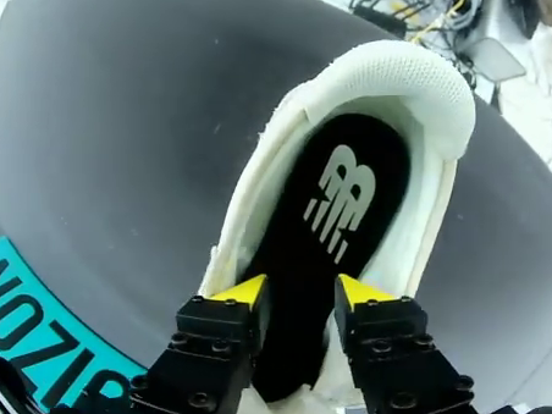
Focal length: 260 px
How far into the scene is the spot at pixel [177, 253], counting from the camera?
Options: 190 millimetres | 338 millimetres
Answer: 190 millimetres
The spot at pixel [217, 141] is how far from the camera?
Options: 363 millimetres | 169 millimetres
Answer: 169 millimetres
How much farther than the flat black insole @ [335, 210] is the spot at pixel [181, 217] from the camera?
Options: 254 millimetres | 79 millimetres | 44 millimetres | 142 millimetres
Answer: 44 millimetres
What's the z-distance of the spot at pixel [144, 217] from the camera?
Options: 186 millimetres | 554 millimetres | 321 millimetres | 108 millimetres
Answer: 186 millimetres
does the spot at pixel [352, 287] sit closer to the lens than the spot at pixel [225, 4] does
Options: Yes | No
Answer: Yes
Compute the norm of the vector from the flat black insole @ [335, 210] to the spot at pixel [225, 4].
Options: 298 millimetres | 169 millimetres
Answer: 169 millimetres
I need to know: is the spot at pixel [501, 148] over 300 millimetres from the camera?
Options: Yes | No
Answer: No
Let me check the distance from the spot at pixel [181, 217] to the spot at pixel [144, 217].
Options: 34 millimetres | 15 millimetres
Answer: 34 millimetres
